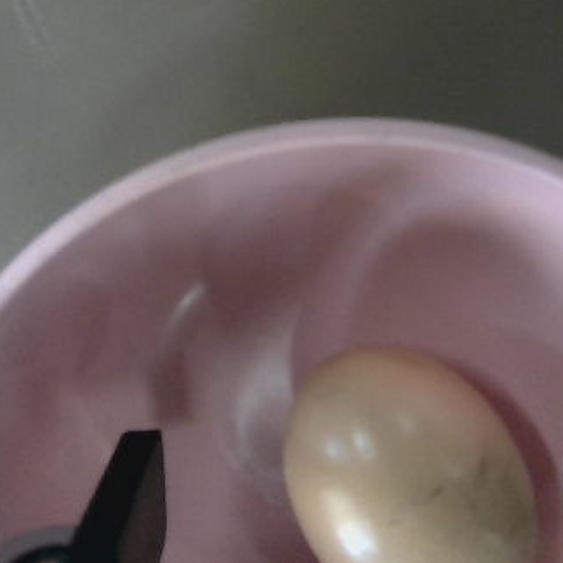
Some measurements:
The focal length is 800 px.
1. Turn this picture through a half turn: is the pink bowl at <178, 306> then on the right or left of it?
right
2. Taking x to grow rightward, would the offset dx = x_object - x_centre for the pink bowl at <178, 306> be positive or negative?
negative
